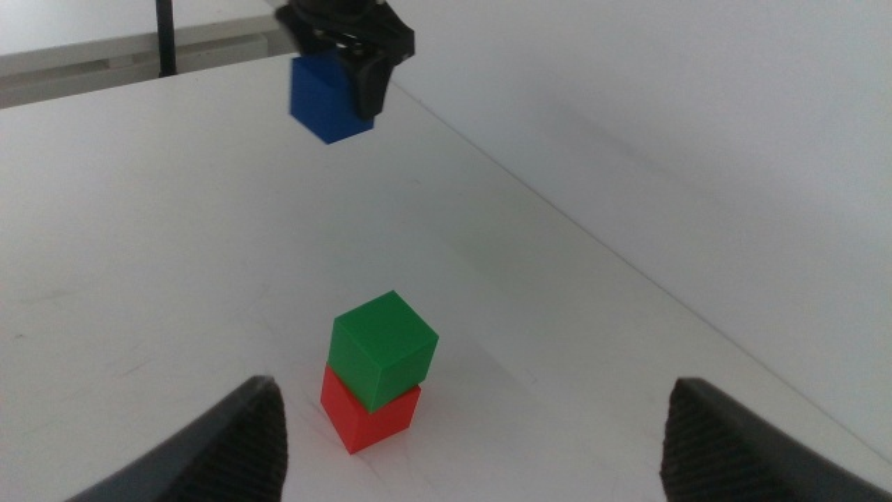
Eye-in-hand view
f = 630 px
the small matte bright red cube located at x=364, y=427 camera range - 44.5 cm
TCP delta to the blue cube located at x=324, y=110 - Left 9.3 cm, up 0.9 cm, forward 34.5 cm
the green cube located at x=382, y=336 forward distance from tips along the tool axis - 26.1 cm
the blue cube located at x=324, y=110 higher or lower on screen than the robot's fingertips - Higher
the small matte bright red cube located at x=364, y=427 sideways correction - Left 6.5 cm
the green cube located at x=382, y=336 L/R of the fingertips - Left
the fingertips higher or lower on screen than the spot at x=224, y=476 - Higher
